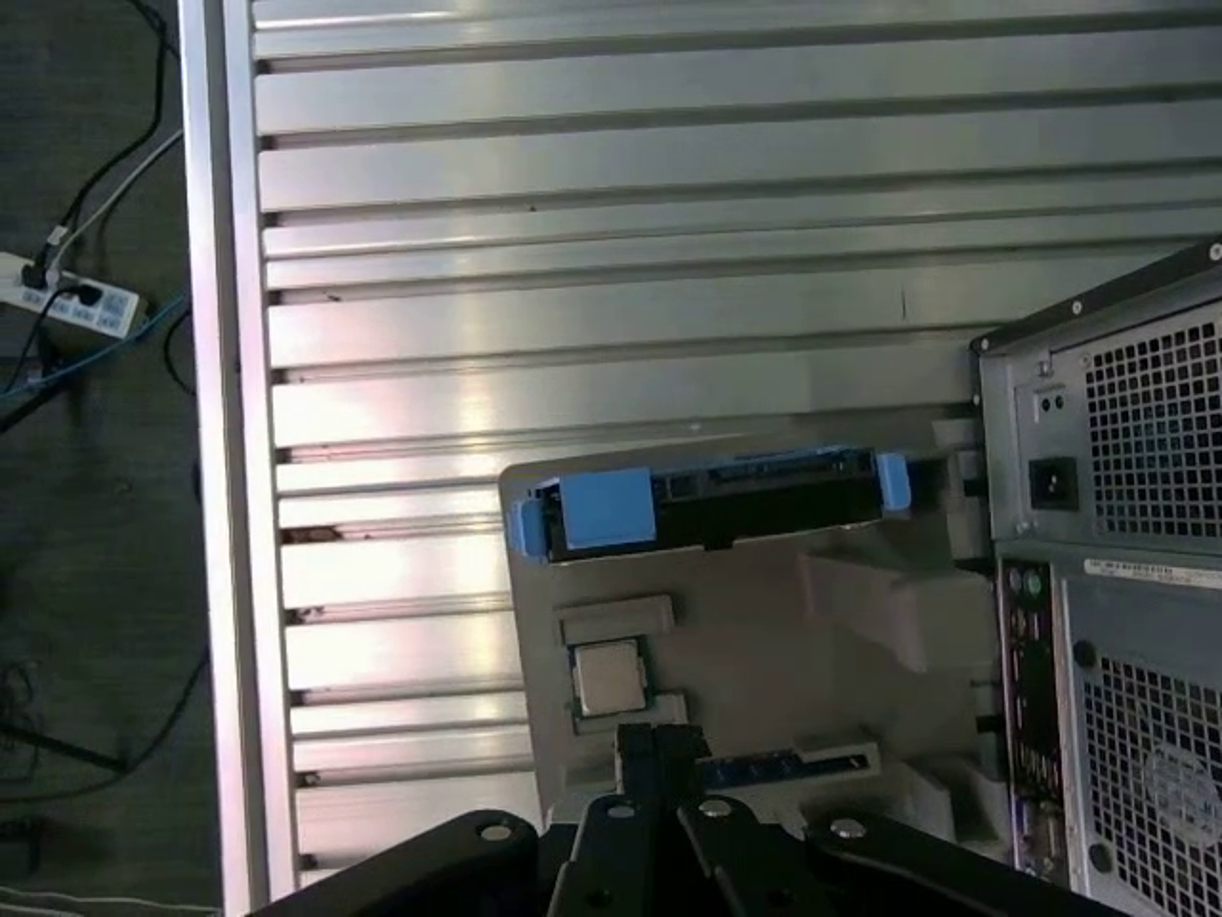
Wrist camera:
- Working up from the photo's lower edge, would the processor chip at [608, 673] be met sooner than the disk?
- yes
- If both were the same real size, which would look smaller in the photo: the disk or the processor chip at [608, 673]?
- the processor chip
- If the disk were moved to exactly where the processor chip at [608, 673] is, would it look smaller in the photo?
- yes
